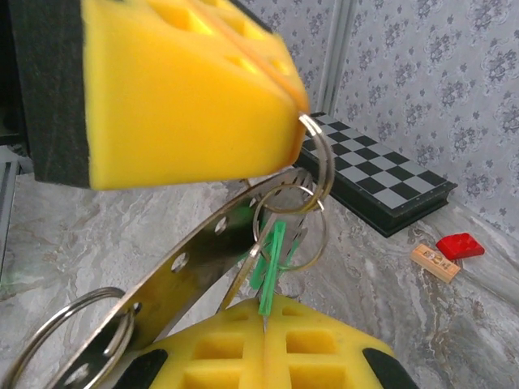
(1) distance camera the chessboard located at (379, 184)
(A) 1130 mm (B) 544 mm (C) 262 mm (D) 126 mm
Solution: B
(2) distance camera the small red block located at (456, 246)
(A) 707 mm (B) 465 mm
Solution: B
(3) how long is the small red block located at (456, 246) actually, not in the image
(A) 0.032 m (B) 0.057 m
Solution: B
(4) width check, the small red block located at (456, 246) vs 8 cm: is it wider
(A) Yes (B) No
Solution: B
